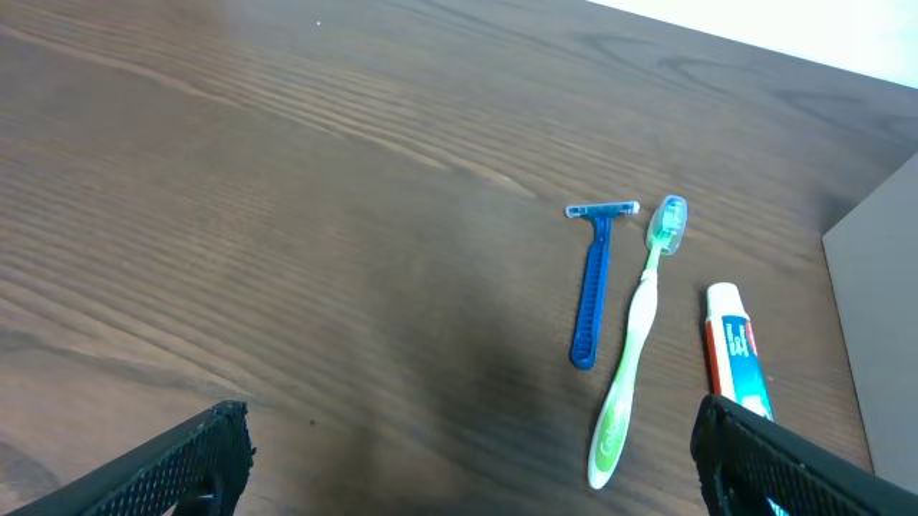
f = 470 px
- Compared with the jaws, is the toothbrush at (x=670, y=215) on the left or the right?
- For the toothbrush at (x=670, y=215), it's right.
- The blue razor within 500 mm of the fingers' ends?
- yes
- How far in front of the end effector tip, along its axis, is the toothbrush at (x=670, y=215)?
- 198 mm in the pointing direction.
